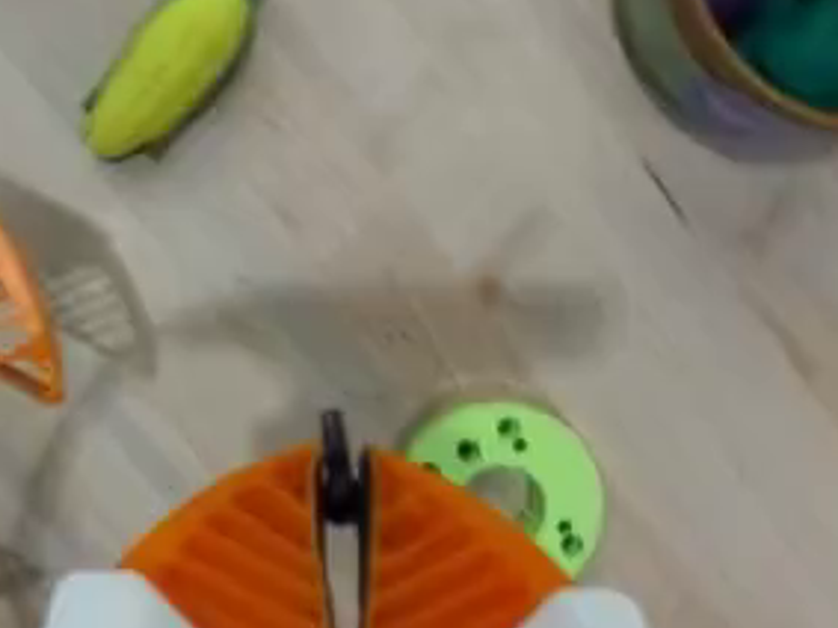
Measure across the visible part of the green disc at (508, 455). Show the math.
Physical size: about 8.5 cm
Edges: (442, 407), (603, 523)
Apparent size = sqrt((603 - 442)^2 + (523 - 407)^2) = 198 px
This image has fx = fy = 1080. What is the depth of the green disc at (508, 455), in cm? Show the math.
Distance from the camera = focal length * physical size / apparent size = 1080 * 8.5 / 198 = 46.4 cm
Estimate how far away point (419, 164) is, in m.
0.46
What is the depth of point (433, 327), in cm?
46.5
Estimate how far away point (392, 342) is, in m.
0.46
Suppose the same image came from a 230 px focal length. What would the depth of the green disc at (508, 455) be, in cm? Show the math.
Distance from the camera = focal length * physical size / apparent size = 230 * 8.5 / 198 = 9.9 cm
